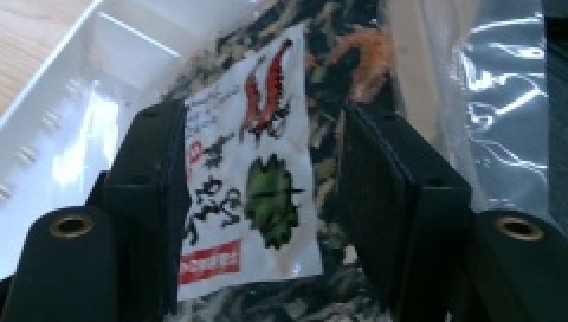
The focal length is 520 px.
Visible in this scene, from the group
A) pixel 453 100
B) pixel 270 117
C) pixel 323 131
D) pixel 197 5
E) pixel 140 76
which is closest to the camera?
pixel 453 100

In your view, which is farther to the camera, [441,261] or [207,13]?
[207,13]

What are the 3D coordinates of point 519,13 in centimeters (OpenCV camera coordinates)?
(6.7, -4.3, 15.4)

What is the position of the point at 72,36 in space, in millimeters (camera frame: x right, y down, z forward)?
(-118, -69, 271)

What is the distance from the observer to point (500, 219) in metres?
0.074

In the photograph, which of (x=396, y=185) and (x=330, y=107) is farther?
(x=330, y=107)

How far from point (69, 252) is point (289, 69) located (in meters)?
0.145

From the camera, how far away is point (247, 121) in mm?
206

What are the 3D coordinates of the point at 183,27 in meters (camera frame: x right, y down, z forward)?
(-0.060, -0.080, 0.297)

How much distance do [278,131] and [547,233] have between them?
0.413 ft

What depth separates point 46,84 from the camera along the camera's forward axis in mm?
270

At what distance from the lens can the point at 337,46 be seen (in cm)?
18.3

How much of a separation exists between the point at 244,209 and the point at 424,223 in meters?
0.119

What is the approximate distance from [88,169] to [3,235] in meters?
0.060

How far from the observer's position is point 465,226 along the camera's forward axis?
7.7 cm

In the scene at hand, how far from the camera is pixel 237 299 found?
177mm

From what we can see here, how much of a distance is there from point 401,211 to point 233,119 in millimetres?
144

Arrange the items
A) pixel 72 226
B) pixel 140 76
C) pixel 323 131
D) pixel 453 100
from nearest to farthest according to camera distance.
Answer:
pixel 72 226
pixel 453 100
pixel 323 131
pixel 140 76

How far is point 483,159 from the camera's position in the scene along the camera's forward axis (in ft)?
0.468

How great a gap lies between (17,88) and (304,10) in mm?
204

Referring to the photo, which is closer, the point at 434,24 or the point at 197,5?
the point at 434,24

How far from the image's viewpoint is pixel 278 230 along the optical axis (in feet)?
0.574

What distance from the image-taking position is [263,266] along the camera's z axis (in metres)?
0.174
